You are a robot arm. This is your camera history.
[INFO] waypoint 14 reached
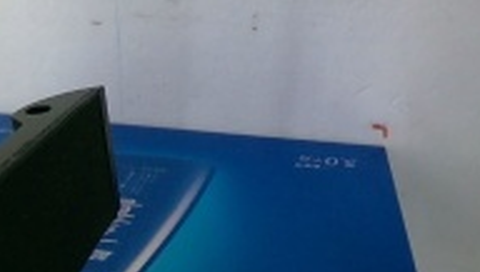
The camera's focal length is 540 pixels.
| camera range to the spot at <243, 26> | 0.30 meters |
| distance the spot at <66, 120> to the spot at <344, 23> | 0.23 meters |
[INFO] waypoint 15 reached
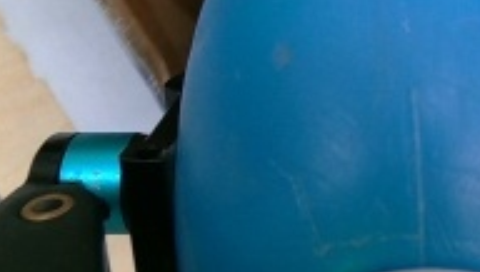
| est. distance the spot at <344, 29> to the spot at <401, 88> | 0.01 meters |
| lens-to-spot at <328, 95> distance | 0.07 meters |
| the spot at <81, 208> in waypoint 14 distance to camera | 0.09 meters |
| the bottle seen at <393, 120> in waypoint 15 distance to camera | 0.07 meters |
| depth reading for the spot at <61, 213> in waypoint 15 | 0.08 meters |
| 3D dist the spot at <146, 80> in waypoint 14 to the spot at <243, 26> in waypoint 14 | 0.07 meters |
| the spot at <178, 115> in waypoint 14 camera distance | 0.32 meters |
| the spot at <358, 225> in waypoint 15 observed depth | 0.07 meters |
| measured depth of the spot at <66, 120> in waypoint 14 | 0.09 meters |
